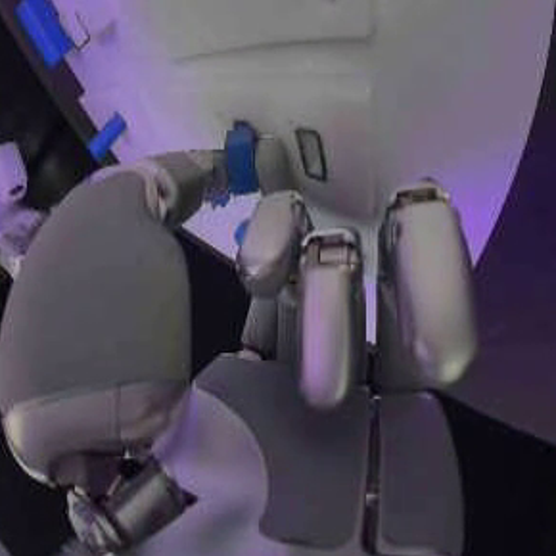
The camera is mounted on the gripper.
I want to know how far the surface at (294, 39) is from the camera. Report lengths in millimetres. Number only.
70
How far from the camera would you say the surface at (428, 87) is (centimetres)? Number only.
6.4
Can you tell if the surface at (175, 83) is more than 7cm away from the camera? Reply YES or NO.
YES.
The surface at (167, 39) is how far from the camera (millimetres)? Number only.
95
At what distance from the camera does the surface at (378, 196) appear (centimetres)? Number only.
10.9
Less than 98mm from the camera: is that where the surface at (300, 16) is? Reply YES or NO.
YES.
